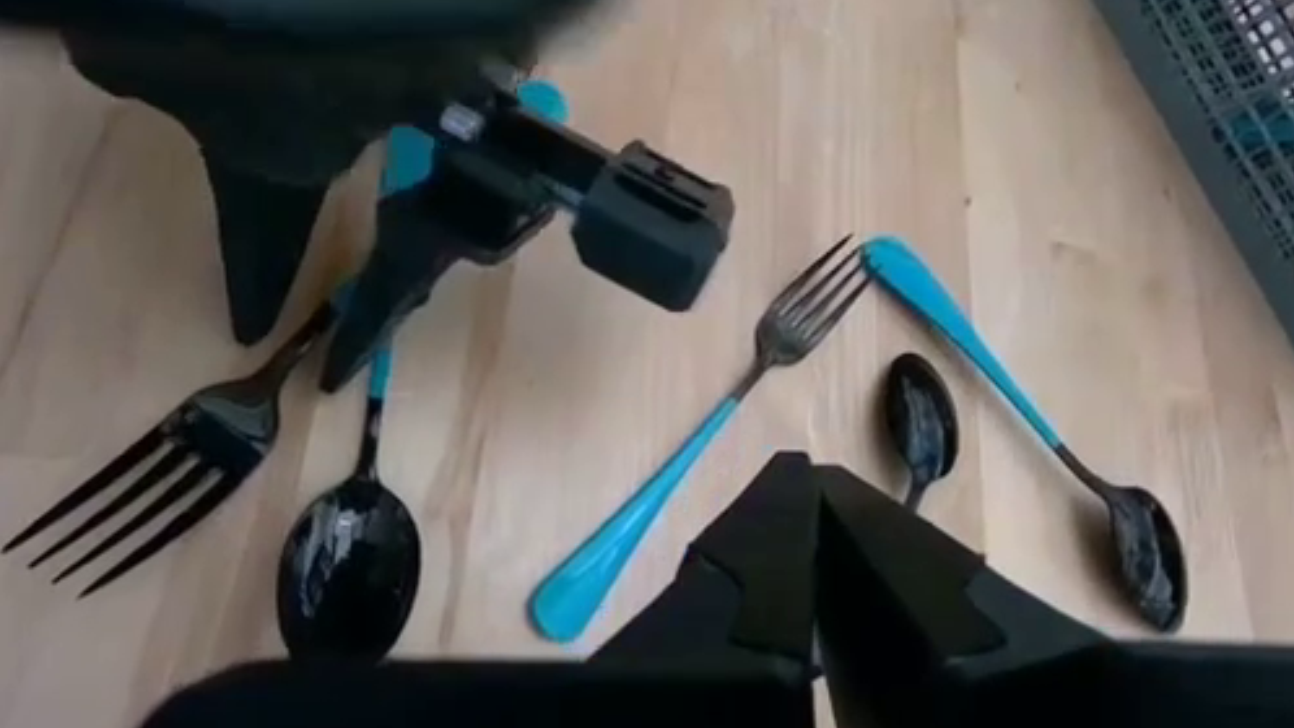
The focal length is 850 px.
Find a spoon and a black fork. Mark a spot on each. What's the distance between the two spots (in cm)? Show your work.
Spoon: pixel (918, 406), depth ≈ 30.8 cm
Black fork: pixel (209, 440), depth ≈ 21.9 cm
Offset in the image plane ≈ 20.5 cm
Depth offset = 30.8 - 21.9 = 8.9 cm
Distance = √(offset in the image plane² + depth offset²) = √(20.5² + 8.9²) = 22.3 cm
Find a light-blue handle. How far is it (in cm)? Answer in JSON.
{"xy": [895, 269], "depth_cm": 33.5}
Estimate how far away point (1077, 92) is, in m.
0.43
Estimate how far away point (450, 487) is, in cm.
24.4
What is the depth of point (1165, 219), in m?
0.43
